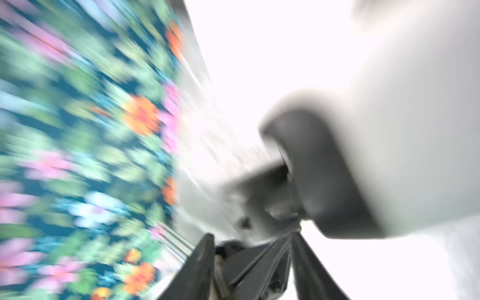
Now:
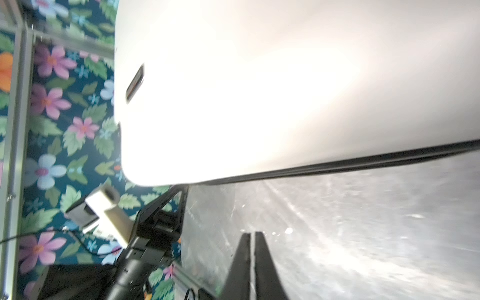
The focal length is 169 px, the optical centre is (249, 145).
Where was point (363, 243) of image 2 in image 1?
[435, 267]
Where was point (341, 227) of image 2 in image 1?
[412, 246]
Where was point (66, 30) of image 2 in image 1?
out of view
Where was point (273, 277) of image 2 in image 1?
on the gripper
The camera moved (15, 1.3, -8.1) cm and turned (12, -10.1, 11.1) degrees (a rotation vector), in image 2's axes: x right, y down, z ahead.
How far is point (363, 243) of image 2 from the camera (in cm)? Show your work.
In image 1: (435, 267)
Lens distortion: small, but non-square pixels can throw off triangulation
Depth: about 21.9 cm
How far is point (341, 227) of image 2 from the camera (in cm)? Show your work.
In image 1: (412, 246)
Lens distortion: small, but non-square pixels can throw off triangulation
Depth: about 23.8 cm
